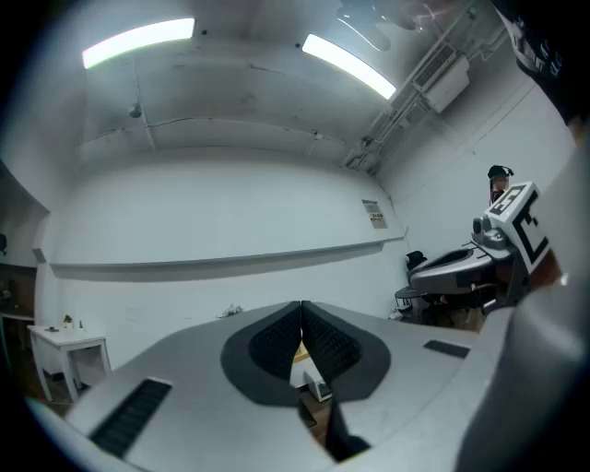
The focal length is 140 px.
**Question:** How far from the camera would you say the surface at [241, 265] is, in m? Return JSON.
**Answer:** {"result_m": 1.32}

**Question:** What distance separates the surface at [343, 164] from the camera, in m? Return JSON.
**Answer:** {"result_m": 2.43}

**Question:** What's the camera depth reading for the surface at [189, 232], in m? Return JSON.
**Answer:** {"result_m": 1.11}

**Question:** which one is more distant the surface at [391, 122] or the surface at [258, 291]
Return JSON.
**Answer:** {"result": "surface at [391, 122]"}

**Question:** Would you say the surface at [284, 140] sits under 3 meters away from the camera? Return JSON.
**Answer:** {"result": true}

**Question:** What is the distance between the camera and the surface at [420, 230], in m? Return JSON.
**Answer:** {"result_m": 1.94}

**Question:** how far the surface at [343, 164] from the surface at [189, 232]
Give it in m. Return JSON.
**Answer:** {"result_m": 2.66}

